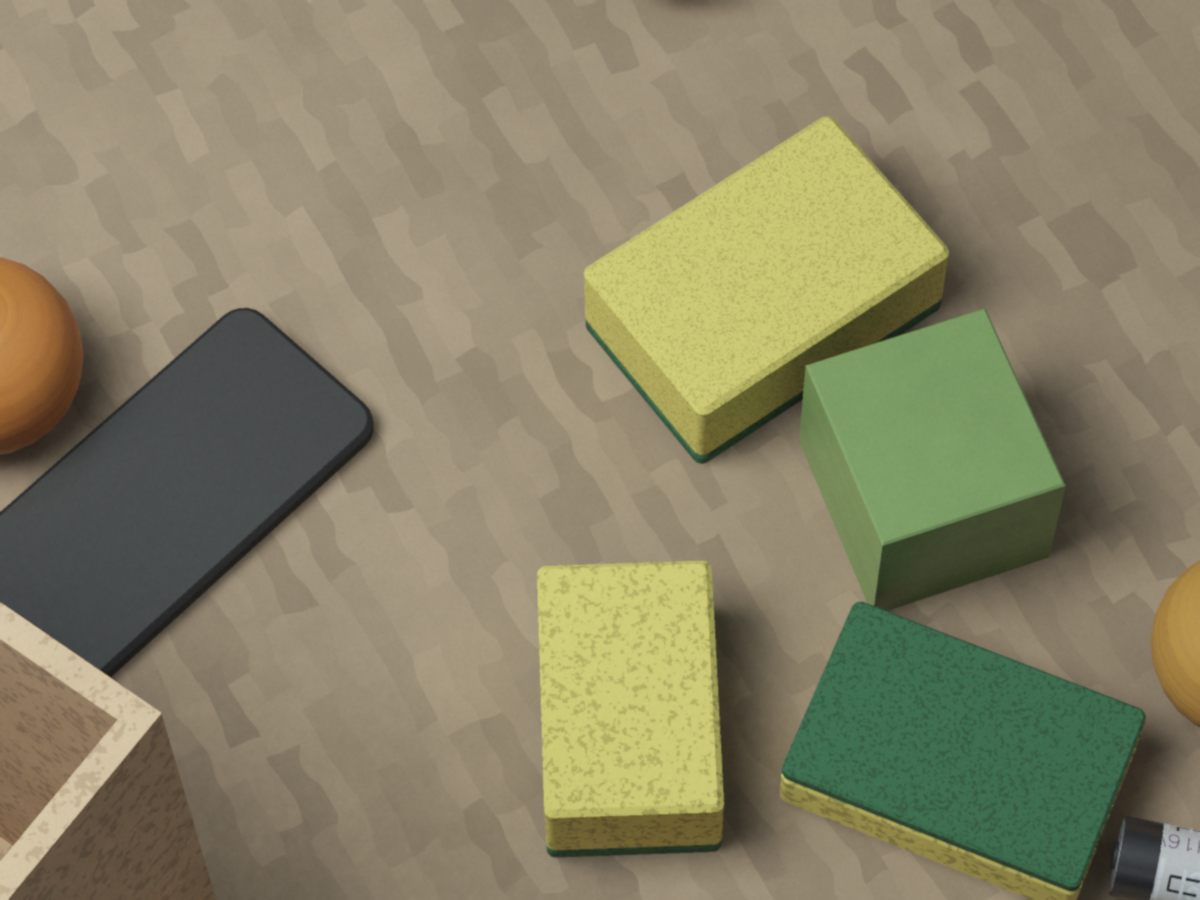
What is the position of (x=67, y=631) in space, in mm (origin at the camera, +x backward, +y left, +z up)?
(-1253, 175, -60)

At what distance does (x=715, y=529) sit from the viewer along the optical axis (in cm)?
127.6

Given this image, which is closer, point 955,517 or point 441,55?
point 955,517

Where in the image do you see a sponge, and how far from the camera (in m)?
(961,755), 1.212 m

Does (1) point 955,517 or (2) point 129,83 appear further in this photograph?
(2) point 129,83

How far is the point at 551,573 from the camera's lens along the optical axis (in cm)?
122.7

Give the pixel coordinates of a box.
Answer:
[930, 461]

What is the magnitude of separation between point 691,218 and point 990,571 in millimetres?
155

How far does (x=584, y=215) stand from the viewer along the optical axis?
52.37 inches

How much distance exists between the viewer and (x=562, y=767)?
1197 millimetres

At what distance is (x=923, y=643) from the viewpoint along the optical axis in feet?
4.032

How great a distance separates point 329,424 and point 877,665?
0.675ft

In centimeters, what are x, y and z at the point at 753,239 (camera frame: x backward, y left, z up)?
(-128.0, -5.2, 7.1)

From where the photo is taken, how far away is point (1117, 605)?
126.3 cm

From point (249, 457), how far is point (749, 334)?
6.82 inches

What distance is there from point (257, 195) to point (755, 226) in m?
0.181

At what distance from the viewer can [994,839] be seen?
1.199 m

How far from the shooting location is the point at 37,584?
4.135 feet
